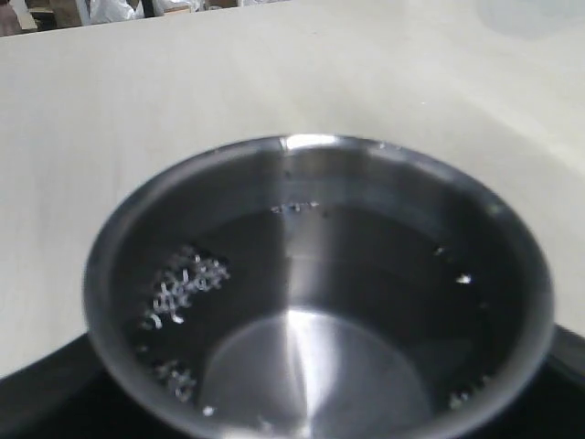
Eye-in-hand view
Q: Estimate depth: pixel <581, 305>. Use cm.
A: 16.4 centimetres.
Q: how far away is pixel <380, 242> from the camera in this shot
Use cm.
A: 13.0 centimetres.
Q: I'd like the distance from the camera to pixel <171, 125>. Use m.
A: 0.288 metres.
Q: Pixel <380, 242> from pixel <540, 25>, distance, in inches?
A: 15.6 inches.
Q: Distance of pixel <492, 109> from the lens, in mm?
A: 290 millimetres.
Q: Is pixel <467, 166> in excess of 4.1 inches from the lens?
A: Yes.
